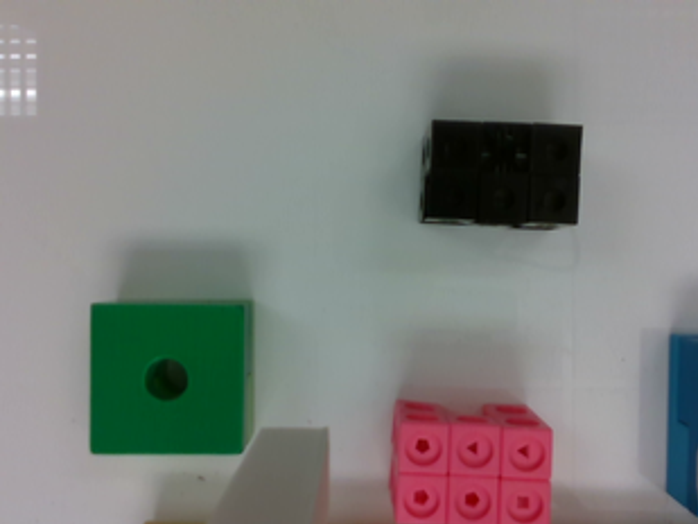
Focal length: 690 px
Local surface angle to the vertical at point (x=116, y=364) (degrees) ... 88°
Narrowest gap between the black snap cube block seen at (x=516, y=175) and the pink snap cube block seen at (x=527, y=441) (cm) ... 7 centimetres
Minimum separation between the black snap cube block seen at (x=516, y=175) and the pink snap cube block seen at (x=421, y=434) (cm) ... 7 centimetres
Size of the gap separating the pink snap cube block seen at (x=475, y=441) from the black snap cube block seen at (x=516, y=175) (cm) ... 7 centimetres
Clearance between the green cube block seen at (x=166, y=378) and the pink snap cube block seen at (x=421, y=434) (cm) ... 6 centimetres
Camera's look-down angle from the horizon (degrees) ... 89°
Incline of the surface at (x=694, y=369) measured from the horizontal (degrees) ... 86°
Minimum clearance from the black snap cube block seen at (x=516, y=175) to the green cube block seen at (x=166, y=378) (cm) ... 7 centimetres
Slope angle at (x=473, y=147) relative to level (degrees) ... 5°
